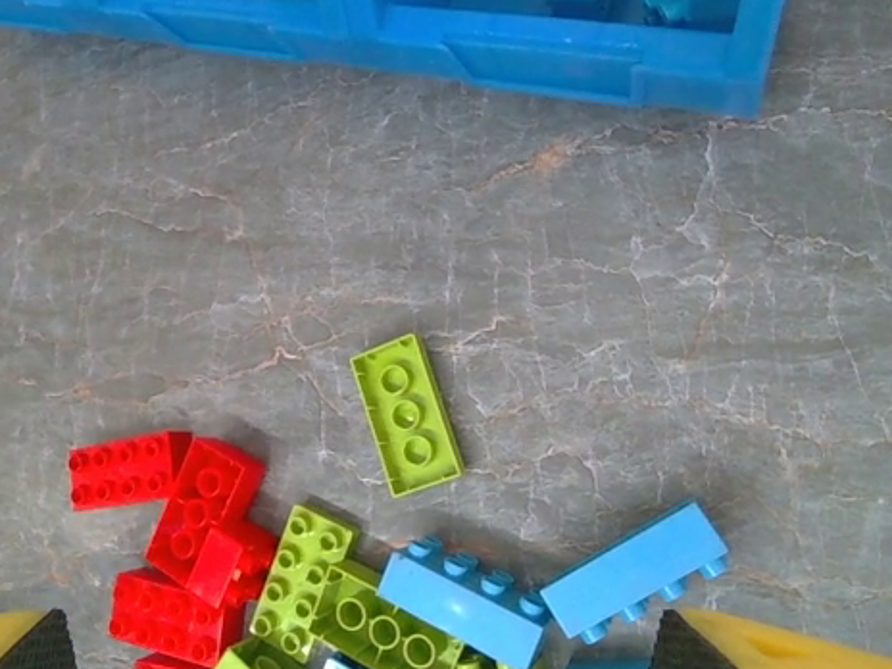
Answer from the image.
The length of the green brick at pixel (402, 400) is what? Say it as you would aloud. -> Six centimetres
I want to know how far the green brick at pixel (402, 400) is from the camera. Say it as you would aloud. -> Thirty-two centimetres
